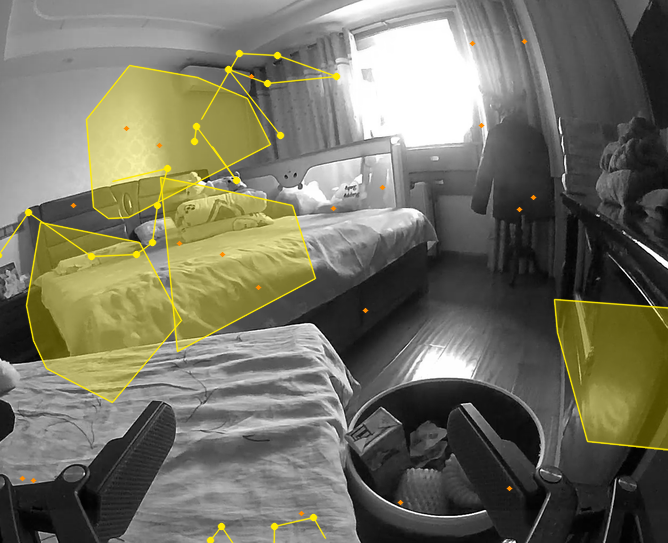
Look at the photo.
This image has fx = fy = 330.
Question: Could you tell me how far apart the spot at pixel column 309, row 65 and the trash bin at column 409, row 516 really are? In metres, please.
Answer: 2.68

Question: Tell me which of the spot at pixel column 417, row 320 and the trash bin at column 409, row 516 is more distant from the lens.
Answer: spot at pixel column 417, row 320

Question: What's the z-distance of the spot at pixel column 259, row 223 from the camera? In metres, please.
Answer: 1.72

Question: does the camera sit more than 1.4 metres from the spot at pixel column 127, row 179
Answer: Yes

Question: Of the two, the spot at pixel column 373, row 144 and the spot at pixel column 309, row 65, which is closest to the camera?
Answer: spot at pixel column 373, row 144

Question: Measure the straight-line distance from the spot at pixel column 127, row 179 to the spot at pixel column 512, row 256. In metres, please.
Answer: 2.59

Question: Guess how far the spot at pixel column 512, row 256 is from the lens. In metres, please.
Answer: 1.92

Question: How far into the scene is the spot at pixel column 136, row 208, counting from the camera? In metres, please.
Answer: 1.86

